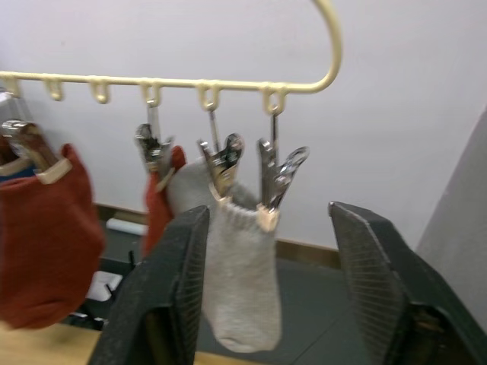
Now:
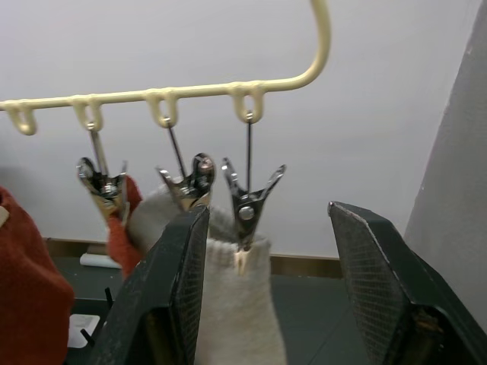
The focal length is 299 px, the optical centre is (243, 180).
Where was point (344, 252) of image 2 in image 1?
on the gripper
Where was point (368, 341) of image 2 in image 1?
on the gripper
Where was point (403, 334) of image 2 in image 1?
on the gripper
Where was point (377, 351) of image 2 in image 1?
on the gripper
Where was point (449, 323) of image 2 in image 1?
on the gripper
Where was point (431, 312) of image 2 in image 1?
on the gripper
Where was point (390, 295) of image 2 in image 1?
on the gripper
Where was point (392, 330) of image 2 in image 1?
on the gripper
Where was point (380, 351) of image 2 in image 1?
on the gripper
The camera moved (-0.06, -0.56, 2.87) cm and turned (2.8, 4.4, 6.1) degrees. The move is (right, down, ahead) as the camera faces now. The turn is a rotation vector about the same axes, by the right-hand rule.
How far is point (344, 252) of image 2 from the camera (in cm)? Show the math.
In image 1: it moves with the camera, so can't triangulate
Depth ≈ 9.6 cm
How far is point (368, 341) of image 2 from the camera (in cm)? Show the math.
In image 1: it moves with the camera, so can't triangulate
Depth ≈ 7.7 cm
